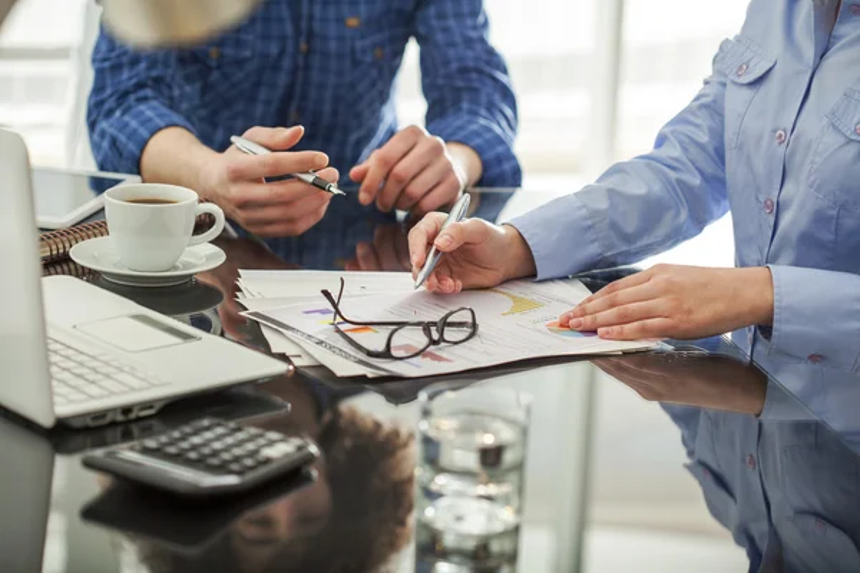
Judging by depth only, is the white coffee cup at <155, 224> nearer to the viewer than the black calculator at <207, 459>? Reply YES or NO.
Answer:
NO
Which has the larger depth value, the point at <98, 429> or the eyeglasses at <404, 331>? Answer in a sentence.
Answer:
Of the point at <98, 429> and the eyeglasses at <404, 331>, the one farther from the camera is the eyeglasses at <404, 331>.
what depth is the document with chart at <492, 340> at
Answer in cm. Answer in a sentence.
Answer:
Seen from the camera, the document with chart at <492, 340> lies at a depth of 140.2 cm.
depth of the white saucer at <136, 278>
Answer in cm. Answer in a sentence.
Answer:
From where the picture was taken, the white saucer at <136, 278> is about 153.2 cm away.
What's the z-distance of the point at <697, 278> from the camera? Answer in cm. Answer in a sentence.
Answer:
The distance from the camera to the point at <697, 278> is 147.6 cm.
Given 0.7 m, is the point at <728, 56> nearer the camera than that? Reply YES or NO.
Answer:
NO
